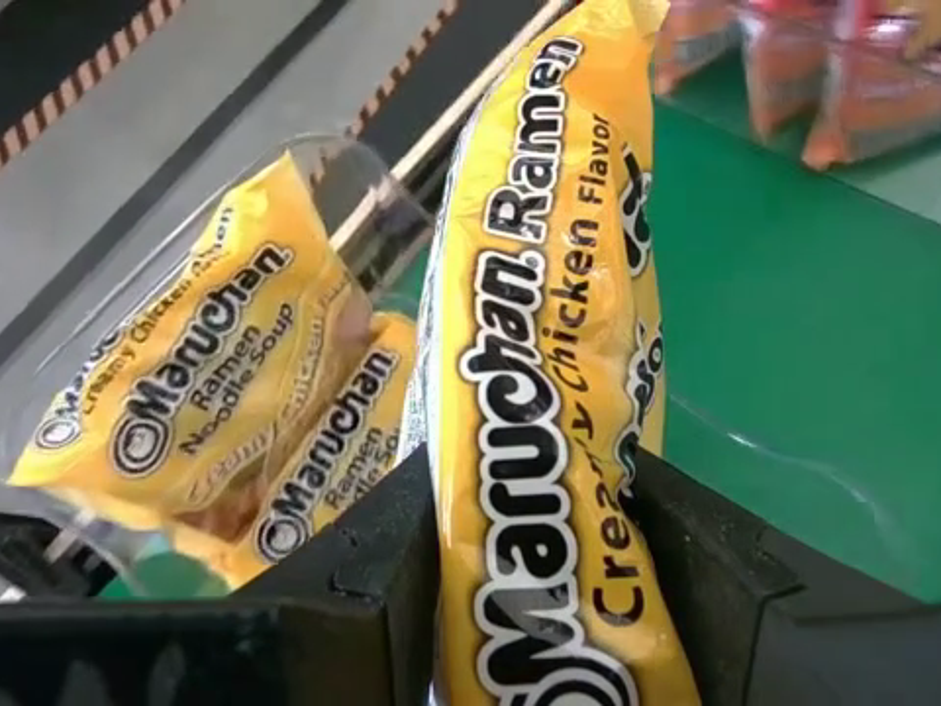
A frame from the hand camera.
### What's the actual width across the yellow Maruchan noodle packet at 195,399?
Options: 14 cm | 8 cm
8 cm

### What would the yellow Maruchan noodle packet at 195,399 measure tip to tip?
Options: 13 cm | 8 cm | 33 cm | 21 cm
13 cm

